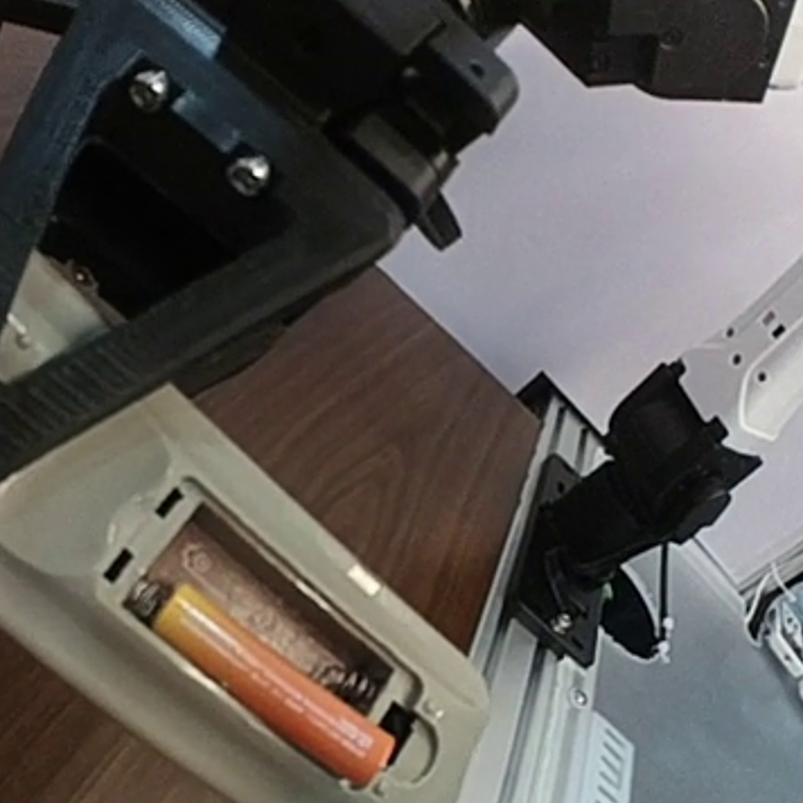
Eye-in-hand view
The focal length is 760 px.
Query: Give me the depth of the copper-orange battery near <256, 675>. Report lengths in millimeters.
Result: 111mm
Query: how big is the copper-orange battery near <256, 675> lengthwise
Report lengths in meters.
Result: 0.043m
